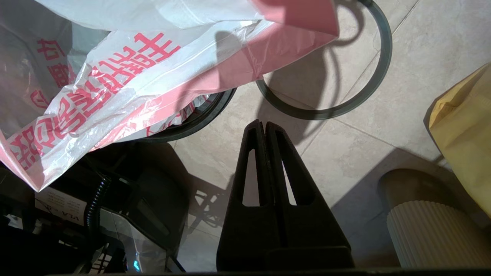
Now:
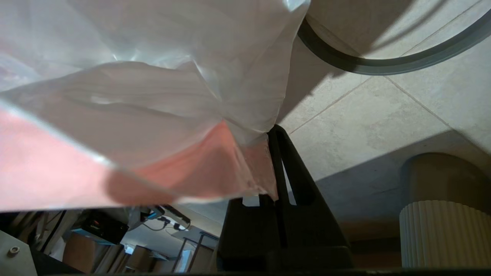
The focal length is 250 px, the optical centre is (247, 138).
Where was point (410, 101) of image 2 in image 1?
[359, 133]
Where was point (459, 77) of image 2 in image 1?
[381, 110]
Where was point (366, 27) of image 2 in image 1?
[311, 90]
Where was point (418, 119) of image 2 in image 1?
[370, 145]
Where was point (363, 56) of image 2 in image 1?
[316, 108]
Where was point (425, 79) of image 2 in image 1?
[362, 116]
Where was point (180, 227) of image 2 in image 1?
out of view
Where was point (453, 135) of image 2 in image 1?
[400, 152]
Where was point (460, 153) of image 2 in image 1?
[412, 165]
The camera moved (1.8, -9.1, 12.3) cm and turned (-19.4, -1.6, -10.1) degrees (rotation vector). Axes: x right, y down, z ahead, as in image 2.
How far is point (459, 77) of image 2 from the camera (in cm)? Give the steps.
Match in image 1: (381, 110)
Lens distortion: small
Without the rotation = (381, 110) rotated by (19.4, 1.6, 10.1) degrees = (413, 45)
Disparity in x = 413 - 459 = -46 px
Pixels from centre = 413 - 247 = 166 px
Depth = (focal length * move right - pixels from centre * move ahead) / disparity = (250 * 1.8 - 166 * 12.3) / (-46) = (450 - 2041.8) / (-46) = -1591.8 / (-46) = 34.6 cm
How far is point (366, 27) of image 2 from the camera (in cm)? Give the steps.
Match in image 1: (311, 90)
Lens distortion: small
Without the rotation = (311, 90) rotated by (19.4, 1.6, 10.1) degrees = (344, 7)
Disparity in x = 344 - 366 = -22 px
Pixels from centre = 344 - 247 = 97 px
Depth = (focal length * move right - pixels from centre * move ahead) / disparity = (250 * 1.8 - 97 * 12.3) / (-22) = (450 - 1193.1) / (-22) = -743.1 / (-22) = 33.8 cm
